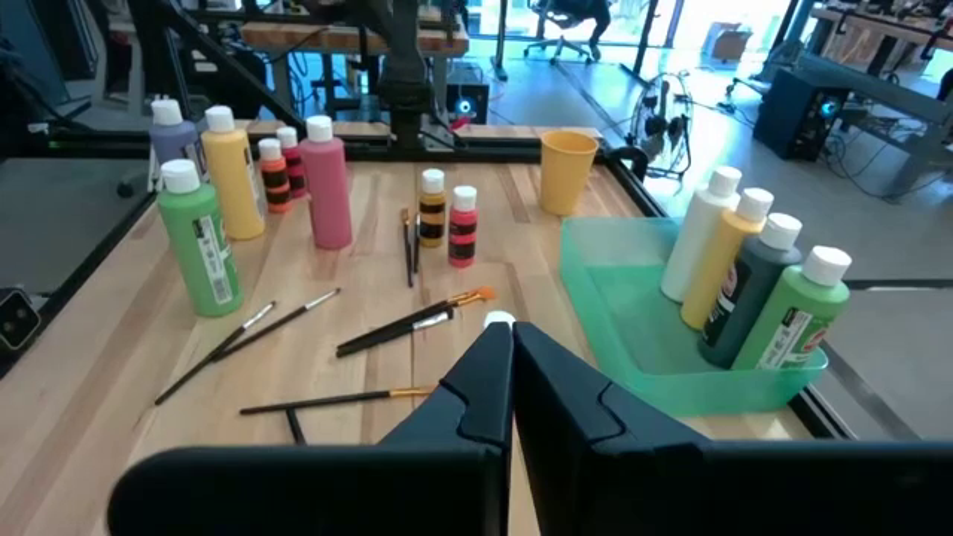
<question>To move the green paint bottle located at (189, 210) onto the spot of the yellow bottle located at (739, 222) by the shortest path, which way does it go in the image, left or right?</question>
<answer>Right.</answer>
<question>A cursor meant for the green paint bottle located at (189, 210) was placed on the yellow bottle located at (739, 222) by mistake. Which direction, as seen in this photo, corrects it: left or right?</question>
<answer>Left.</answer>
